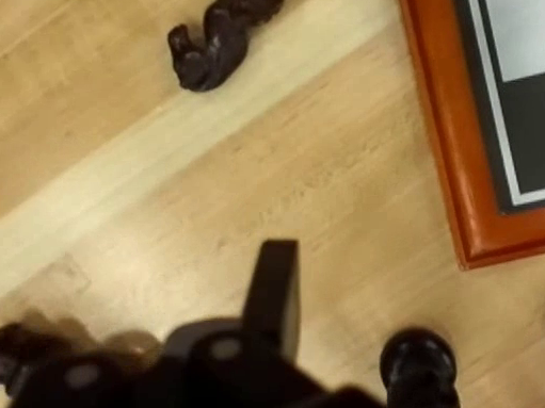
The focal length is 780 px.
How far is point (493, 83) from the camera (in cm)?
28.7
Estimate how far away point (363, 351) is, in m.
0.319
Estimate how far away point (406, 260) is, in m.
0.315
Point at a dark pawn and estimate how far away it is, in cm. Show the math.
Pixel: (405, 392)
Endpoints: (386, 391), (454, 384)
Span in pixels = sqrt((454 - 386)^2 + (391 - 384)^2) = 68 px
True span ≈ 2.3 cm
Distance from the camera = focal length * true span / span in pixels = 780 * 2.3 / 68 = 26.4 cm
